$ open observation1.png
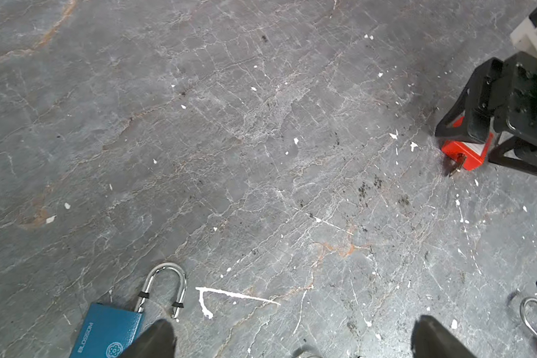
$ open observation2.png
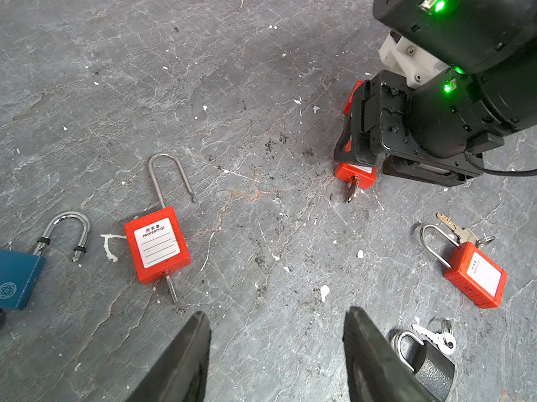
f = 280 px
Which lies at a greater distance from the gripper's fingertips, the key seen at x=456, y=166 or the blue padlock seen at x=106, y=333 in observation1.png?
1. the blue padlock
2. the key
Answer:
2.
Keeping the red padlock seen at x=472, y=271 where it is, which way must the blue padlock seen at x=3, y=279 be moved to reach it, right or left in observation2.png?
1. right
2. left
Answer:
1.
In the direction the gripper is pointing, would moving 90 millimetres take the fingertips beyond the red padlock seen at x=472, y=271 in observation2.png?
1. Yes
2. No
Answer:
2.
